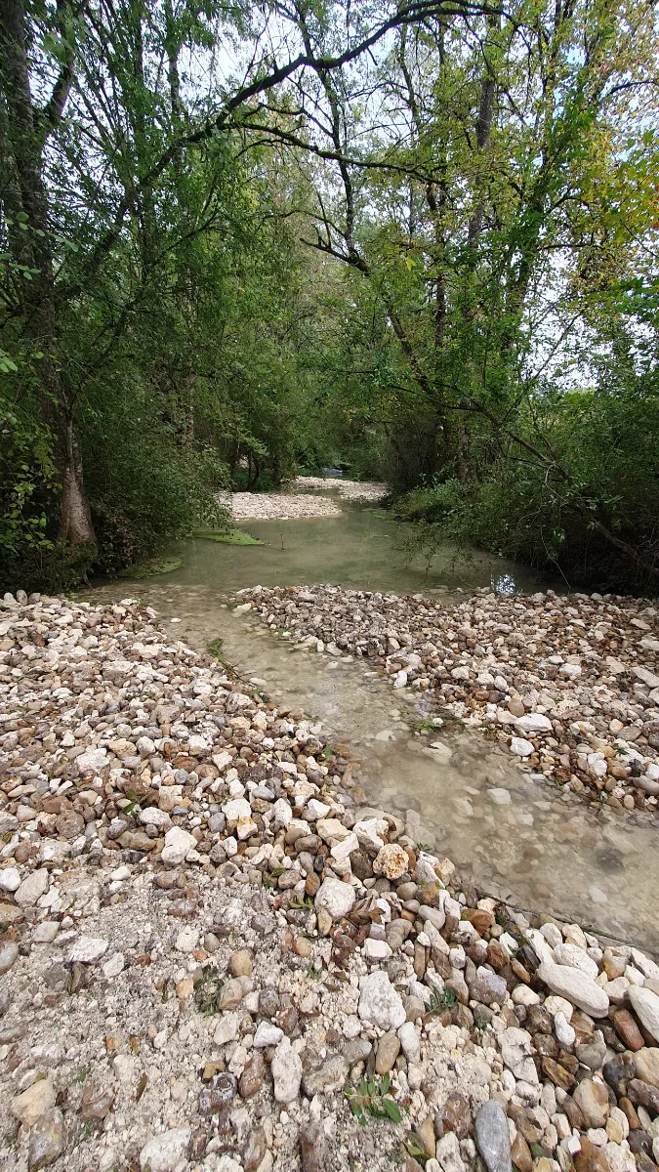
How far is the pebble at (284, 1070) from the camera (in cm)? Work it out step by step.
Edges: (286, 1037), (286, 1104)
Real size ≈ 17.8 cm
Size in pixels = 1104 - 1037 = 67 px
Focal length ≈ 470 px
Distance from the camera = focal length * real size / size in pixels = 470 * 17.8 / 67 = 124.9 cm
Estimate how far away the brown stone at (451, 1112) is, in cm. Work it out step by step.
Edges: (459, 1092), (459, 1138)
Real size ≈ 11.6 cm
Size in pixels = 1138 - 1092 = 46 px
Distance from the camera = focal length * real size / size in pixels = 470 * 11.6 / 46 = 118.5 cm
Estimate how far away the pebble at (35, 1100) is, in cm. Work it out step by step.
Edges: (14, 1117), (52, 1082)
Real size ≈ 12.6 cm
Size in pixels = sqrt((52 - 14)^2 + (1117 - 1082)^2) = 52 px
Distance from the camera = focal length * real size / size in pixels = 470 * 12.6 / 52 = 113.9 cm
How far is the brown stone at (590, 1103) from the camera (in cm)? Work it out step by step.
Edges: (588, 1079), (588, 1128)
Real size ≈ 12.7 cm
Size in pixels = 1128 - 1079 = 49 px
Distance from the camera = focal length * real size / size in pixels = 470 * 12.7 / 49 = 121.8 cm
